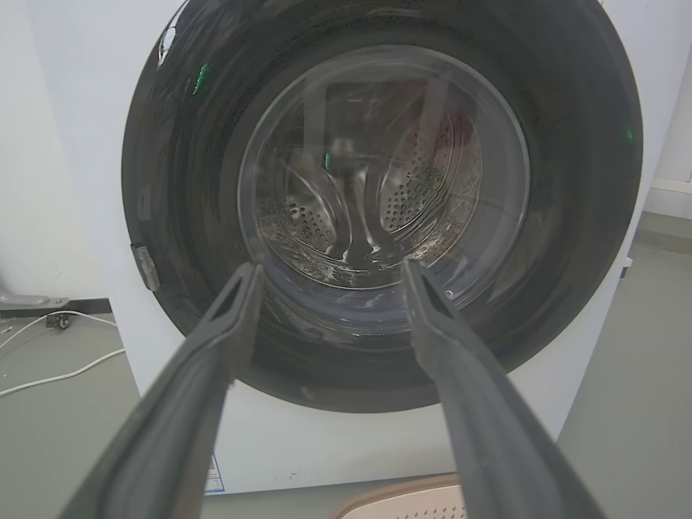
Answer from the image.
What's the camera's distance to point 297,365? 0.423 metres
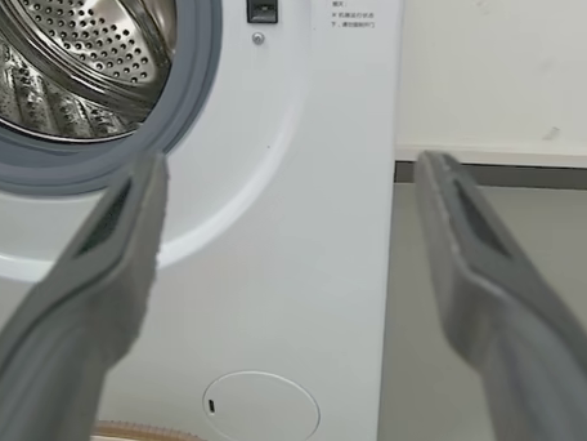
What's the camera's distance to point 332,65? 0.442 metres
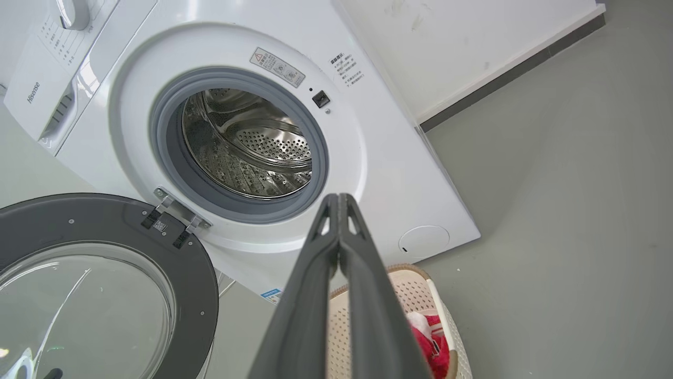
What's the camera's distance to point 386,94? 0.404 metres
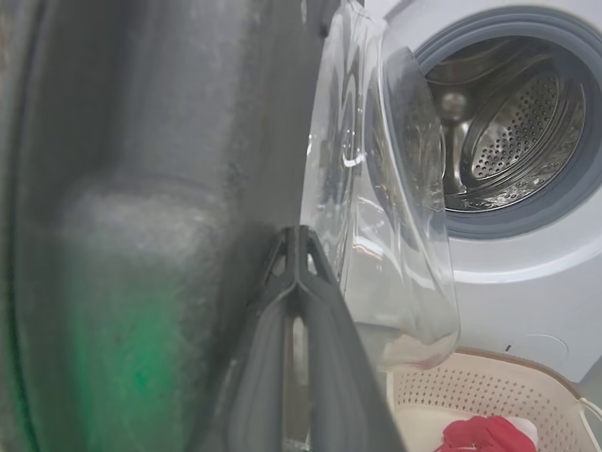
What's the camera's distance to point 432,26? 0.413 metres
